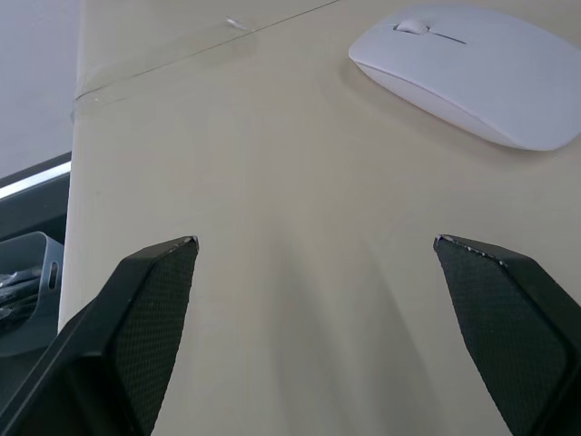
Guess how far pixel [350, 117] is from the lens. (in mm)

I'd say 202 millimeters.

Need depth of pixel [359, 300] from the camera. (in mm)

Its depth is about 145 millimeters.

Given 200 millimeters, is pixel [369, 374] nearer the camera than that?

Yes

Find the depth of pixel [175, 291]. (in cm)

8.2 centimeters, roughly.

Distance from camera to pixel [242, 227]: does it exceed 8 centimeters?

Yes

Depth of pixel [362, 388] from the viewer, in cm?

12.7 centimeters or so.

